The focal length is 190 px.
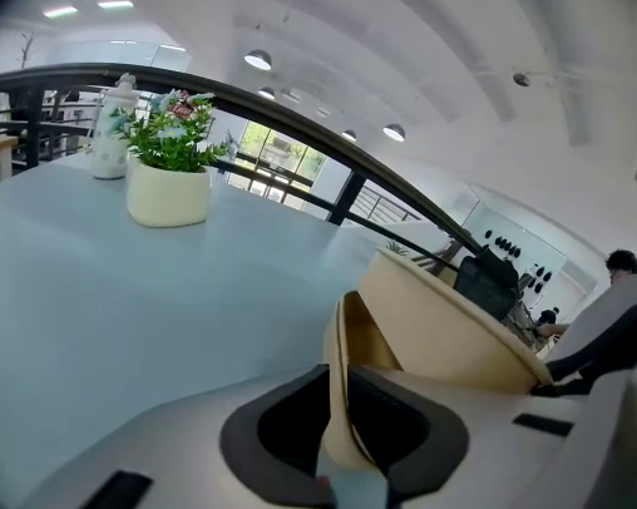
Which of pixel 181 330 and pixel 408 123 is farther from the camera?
pixel 408 123

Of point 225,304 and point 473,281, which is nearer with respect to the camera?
point 225,304

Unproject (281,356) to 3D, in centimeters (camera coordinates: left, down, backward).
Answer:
(3.6, 9.3, -15.9)

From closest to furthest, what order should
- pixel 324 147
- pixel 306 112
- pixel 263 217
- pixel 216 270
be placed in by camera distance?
1. pixel 216 270
2. pixel 263 217
3. pixel 324 147
4. pixel 306 112

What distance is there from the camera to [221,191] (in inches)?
17.79

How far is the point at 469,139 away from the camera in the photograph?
9.455 ft

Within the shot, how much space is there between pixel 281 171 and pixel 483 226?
565.3 cm

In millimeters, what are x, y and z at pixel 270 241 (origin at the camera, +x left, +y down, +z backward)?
(87, -24, -339)

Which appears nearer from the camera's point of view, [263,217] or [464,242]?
[263,217]

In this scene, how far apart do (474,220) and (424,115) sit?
297.0 centimetres

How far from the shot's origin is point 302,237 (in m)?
0.421

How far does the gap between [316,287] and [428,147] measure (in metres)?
5.160

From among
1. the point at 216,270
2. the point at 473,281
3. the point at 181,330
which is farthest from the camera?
the point at 473,281

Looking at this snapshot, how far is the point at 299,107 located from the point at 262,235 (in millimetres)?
5994

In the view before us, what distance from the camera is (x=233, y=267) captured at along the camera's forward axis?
0.237 metres

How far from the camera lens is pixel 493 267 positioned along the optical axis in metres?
0.978

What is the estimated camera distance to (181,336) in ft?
0.438

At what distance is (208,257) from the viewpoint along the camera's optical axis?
231 mm

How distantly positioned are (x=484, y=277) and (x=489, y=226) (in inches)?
175.89

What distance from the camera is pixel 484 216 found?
12.835 ft

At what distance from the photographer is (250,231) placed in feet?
1.114

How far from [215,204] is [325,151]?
0.409m

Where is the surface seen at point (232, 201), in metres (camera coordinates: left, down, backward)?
(0.202, -0.126, -0.427)
